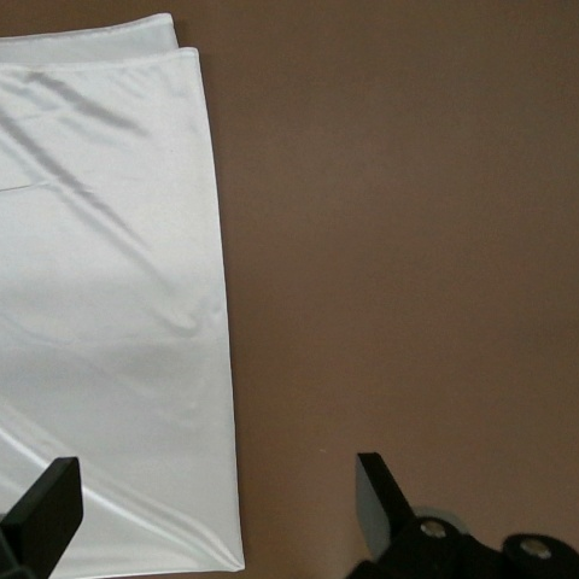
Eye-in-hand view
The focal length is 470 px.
What's the depth of the cloth at <37, 358> in this frame (centimeters)? Roughly is fine.

54 cm.

how far sideways is the cloth at <37, 358> from the tool tip
(Unit: centimeters) Roughly is fine.

Left by 23 cm.

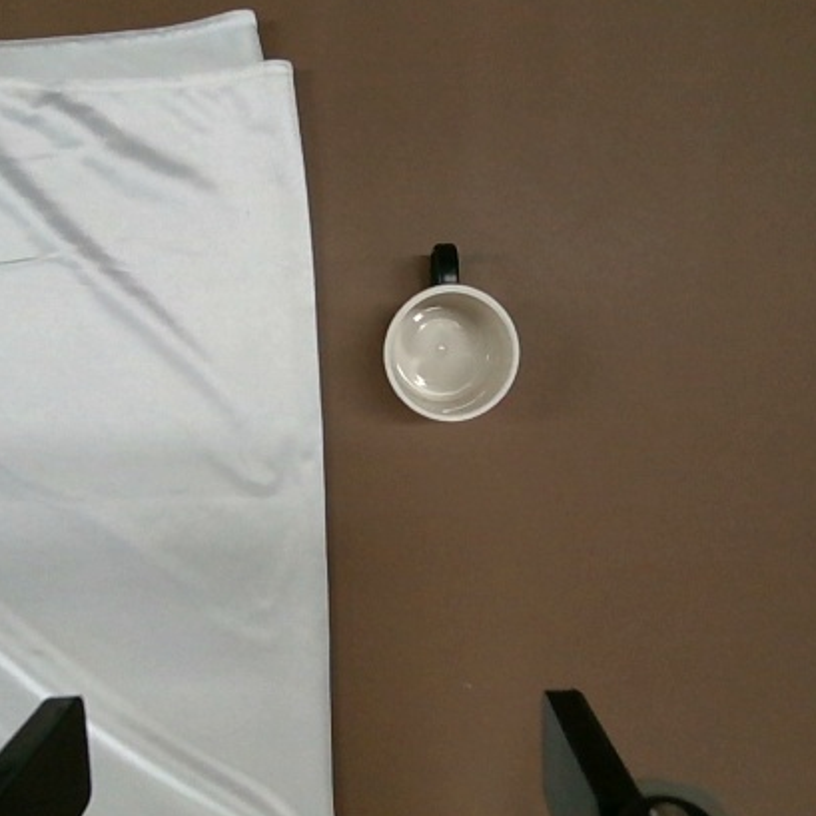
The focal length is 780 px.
What's the depth of the cup at <449, 340> in this frame (centimeters)? Roughly is fine.

59 cm.

how far sideways is the cup at <449, 340> from the tool tip
(Unit: centimeters) Roughly is fine.

Right by 8 cm.

